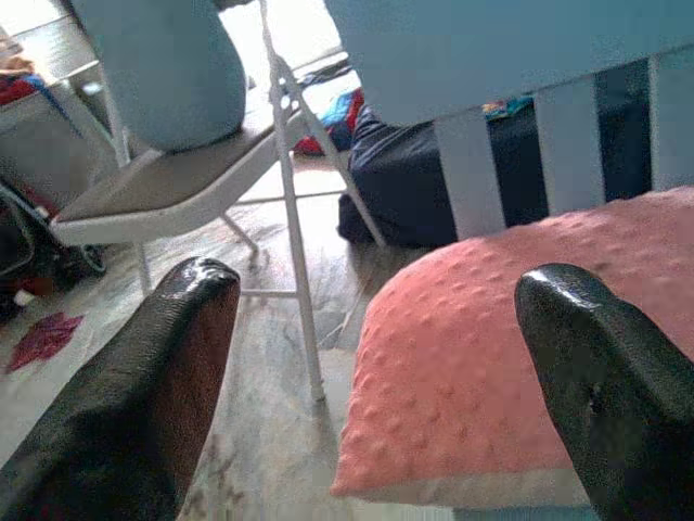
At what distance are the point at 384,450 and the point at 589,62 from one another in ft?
1.144

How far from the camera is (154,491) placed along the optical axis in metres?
0.063

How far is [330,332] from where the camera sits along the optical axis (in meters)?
0.917

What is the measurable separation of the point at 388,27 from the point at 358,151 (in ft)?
1.911

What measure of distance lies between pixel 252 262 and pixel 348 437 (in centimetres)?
92.8

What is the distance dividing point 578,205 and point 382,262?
0.613 m

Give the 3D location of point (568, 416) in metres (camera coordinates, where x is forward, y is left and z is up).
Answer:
(0.080, -0.040, -0.029)

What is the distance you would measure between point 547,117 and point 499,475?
0.996ft

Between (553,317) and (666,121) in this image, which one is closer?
(553,317)

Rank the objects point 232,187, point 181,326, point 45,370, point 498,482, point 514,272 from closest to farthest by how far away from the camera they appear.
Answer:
1. point 181,326
2. point 498,482
3. point 514,272
4. point 232,187
5. point 45,370

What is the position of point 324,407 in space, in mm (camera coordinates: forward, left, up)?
(800, 45, -268)

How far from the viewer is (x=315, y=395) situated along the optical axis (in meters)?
0.816

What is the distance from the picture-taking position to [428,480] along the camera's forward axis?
10.44 inches

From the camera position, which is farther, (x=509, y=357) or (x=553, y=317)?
(x=509, y=357)

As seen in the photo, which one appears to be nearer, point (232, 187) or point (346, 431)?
point (346, 431)

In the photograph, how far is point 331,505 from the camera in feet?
2.223

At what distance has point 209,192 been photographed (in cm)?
62.5

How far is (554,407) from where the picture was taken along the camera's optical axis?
86 millimetres

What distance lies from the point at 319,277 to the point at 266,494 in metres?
0.479

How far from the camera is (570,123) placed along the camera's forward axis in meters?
0.392

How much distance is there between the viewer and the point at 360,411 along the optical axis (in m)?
0.312

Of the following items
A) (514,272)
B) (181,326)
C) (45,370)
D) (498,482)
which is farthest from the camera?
(45,370)

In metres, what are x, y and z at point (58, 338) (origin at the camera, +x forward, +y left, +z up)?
(1.294, 0.863, -0.230)
